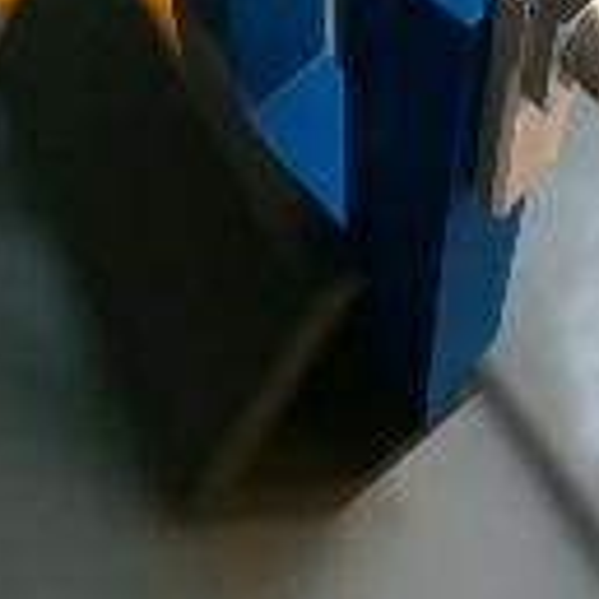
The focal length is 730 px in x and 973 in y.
Are the camera and point <550, 123> separated by more than 10 inches? Format: JSON
Answer: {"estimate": false}
How long would a straight line from point <71, 183> to point <266, 211> be? (Unit: inches) Format: JSON
Answer: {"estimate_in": 2.3}
Can you tell how far point <438, 104> is from the camera? (Unit: inches) Format: JSON
Answer: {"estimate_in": 4.8}
Work out how far point <71, 183> is from the camera's viewpoint. (Unit: inches) Format: JSON
Answer: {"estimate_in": 6.9}
Identify the one closer to the camera: point <369, 397> or point <266, 211>. Format: JSON
Answer: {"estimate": "point <266, 211>"}
Checking: how far is point <341, 559> from my camera right now? (Unit: inches) Format: JSON
Answer: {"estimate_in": 6.9}
Please estimate how far point <369, 397> lies from point <387, 438>. (Unit: inches) Format: JSON
Answer: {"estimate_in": 0.4}
